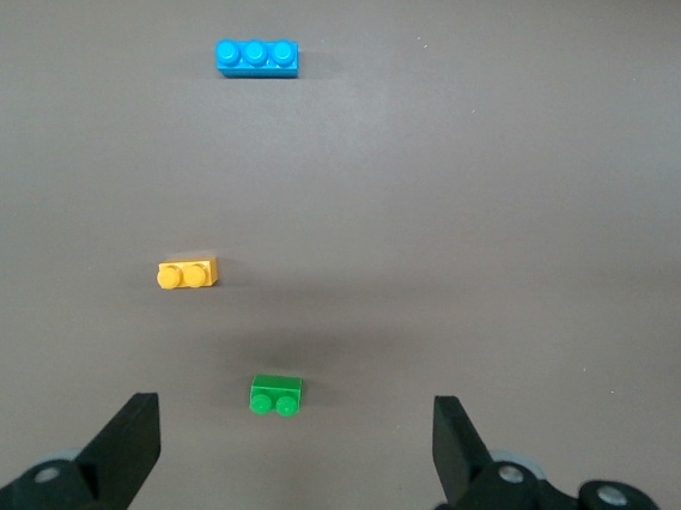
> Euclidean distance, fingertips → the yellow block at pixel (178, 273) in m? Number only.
0.421
